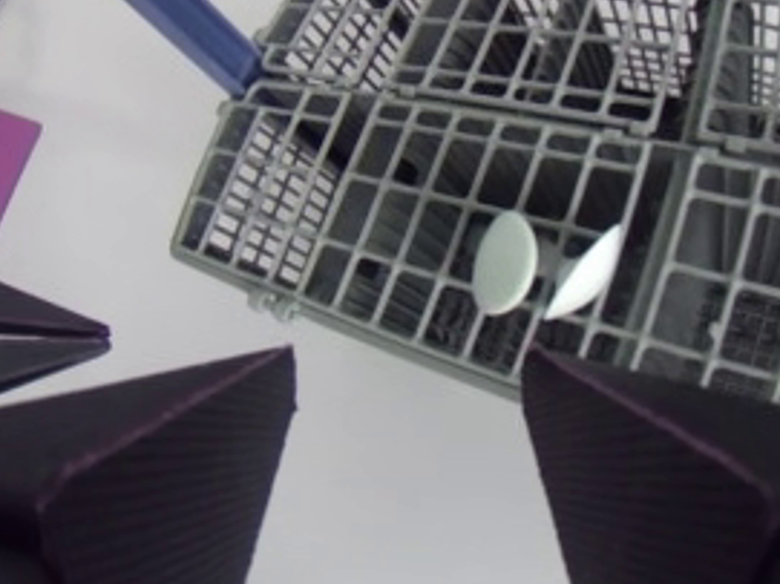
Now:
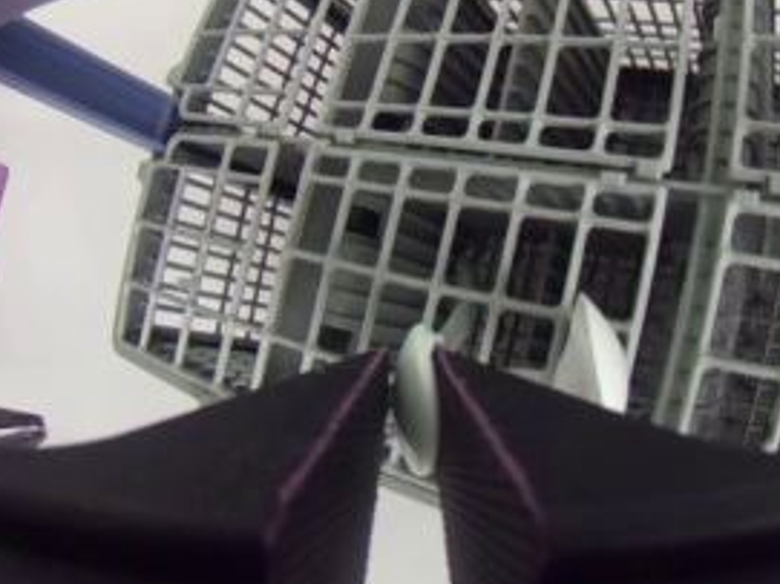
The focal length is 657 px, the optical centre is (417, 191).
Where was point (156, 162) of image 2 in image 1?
[236, 102]
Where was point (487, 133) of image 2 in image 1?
[521, 96]
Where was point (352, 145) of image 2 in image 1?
[413, 98]
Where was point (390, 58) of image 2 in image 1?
[450, 36]
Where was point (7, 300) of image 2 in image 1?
[23, 246]
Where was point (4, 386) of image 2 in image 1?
hidden
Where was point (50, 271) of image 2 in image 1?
[73, 223]
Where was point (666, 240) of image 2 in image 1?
[648, 181]
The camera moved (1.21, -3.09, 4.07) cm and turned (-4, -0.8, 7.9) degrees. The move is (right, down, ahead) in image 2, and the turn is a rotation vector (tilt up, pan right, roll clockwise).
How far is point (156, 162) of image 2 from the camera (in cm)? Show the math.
In image 1: (236, 102)
Lens distortion: too large to triangulate
Depth by eye ≈ 19.0 cm
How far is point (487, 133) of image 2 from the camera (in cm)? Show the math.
In image 1: (521, 96)
Lens distortion: small
Without the rotation = (521, 96) rotated by (4, 0.8, -7.9) degrees = (514, 34)
Disparity in y = 34 - 133 = -99 px
Pixels from centre = 34 - 191 = -157 px
Depth = (focal length * move down - pixels from centre * move ahead) / disparity = (657 * (-3.09) - (-157) * 4.07) / (-99) = (-2030.13 - (-638.99)) / (-99) = -1391.14 / (-99) = 14.1 cm
